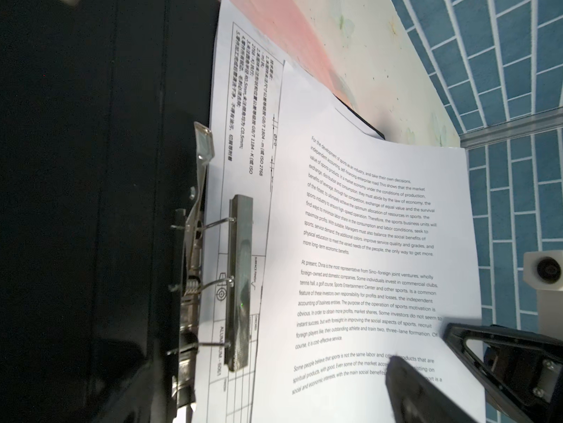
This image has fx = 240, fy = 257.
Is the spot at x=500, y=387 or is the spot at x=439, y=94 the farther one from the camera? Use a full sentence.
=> Of the spot at x=500, y=387 and the spot at x=439, y=94, the more remote from the camera is the spot at x=439, y=94.
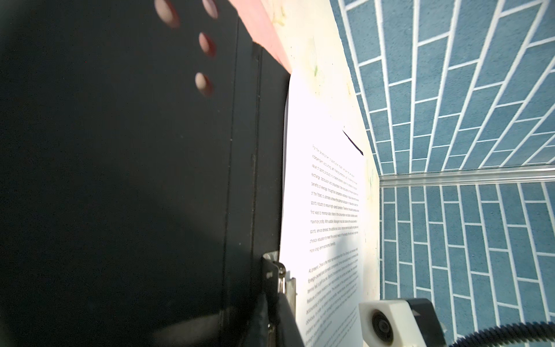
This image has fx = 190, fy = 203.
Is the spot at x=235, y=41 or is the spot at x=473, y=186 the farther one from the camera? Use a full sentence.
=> Of the spot at x=235, y=41 and the spot at x=473, y=186, the more remote from the camera is the spot at x=473, y=186.
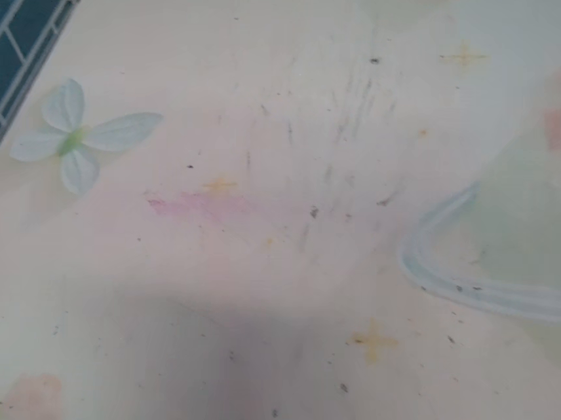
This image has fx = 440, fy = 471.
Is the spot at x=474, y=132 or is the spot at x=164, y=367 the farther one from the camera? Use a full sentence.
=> Of the spot at x=474, y=132 and the spot at x=164, y=367, the more remote from the camera is the spot at x=474, y=132.
